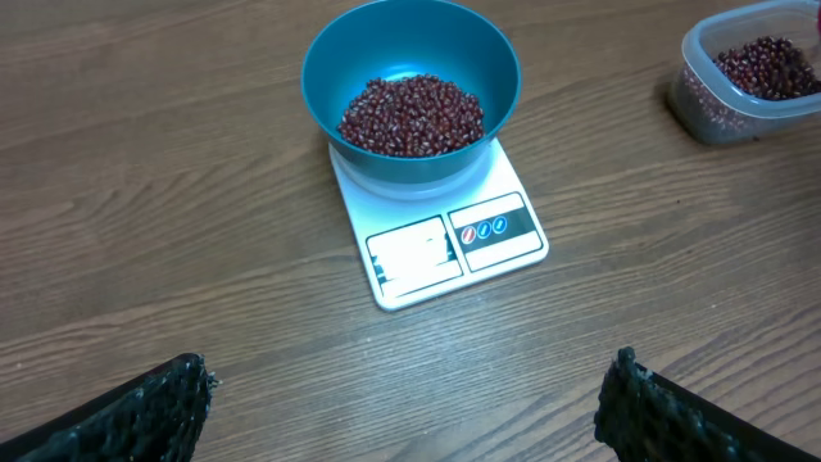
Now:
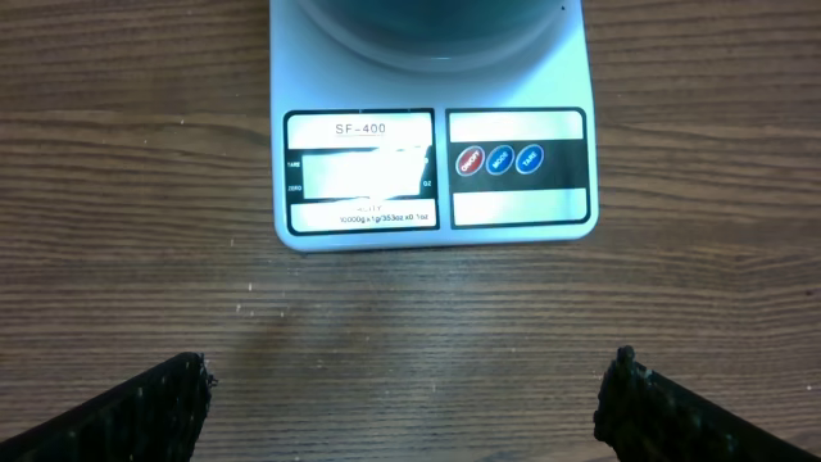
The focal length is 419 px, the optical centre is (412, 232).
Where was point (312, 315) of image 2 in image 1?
[408, 345]
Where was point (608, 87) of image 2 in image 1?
[530, 175]
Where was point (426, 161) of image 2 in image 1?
[445, 241]
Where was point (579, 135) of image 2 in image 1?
[521, 205]
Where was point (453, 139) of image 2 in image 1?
[455, 226]
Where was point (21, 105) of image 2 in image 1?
[219, 277]
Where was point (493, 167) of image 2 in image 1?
[481, 234]
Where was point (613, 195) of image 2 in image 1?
[555, 231]
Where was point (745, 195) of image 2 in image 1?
[630, 209]
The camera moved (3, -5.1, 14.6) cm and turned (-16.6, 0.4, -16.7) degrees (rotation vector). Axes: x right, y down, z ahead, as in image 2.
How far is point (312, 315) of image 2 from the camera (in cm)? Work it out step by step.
Same point in image 1: (408, 345)
Lens distortion: small
Corrected for the turn = (408, 345) rotated by (16.6, -0.4, 16.7) degrees = (391, 217)
Parallax in y = 217 − 315 = -98 px
Pixels from centre = 217 − 232 = -15 px
Depth = (focal length × move down − pixels from centre × move ahead) / parallax = (419 × (-5.1) − (-15) × 14.6) / (-98) = (-2136.9 − (-219)) / (-98) = -1917.9 / (-98) = 19.6 cm
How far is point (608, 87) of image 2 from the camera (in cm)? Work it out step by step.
Same point in image 1: (530, 175)
Lens distortion: small
Corrected for the turn = (530, 175) rotated by (16.6, -0.4, 16.7) degrees = (566, 85)
Parallax in x = 566 − 608 = -42 px
Pixels from centre = 566 − 412 = 154 px
Depth = (focal length × move right − pixels from centre × move ahead) / parallax = (419 × 3 − 154 × 14.6) / (-42) = (1257 − 2248.4) / (-42) = -991.4 / (-42) = 23.6 cm
